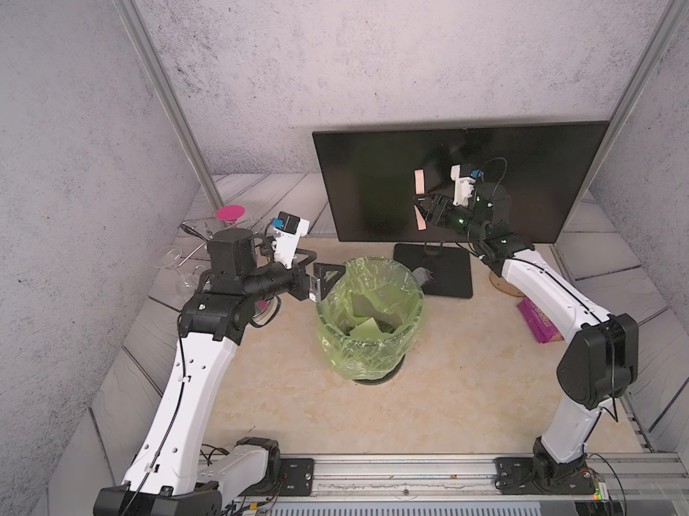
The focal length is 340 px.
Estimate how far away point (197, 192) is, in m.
1.049
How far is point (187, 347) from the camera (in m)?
0.442
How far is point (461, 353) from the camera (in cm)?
94.1
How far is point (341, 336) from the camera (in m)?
0.676
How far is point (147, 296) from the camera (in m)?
0.808
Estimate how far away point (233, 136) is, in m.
0.980
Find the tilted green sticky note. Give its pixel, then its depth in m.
(369, 329), 0.909 m
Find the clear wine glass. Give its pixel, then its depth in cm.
(169, 257), 80.3 cm
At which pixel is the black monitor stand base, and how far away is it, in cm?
(449, 267), 112.2 cm
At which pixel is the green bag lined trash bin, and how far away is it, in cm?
(368, 317), 91.7 cm
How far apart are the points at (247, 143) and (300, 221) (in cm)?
56.1
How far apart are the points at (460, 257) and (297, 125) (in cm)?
66.0
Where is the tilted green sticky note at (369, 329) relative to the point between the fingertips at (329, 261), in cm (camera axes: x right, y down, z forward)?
7.3, 18.3, 23.5
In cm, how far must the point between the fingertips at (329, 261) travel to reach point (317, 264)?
9.6
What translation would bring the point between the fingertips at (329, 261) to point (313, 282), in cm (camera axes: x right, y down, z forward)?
-1.7, 3.6, -8.9
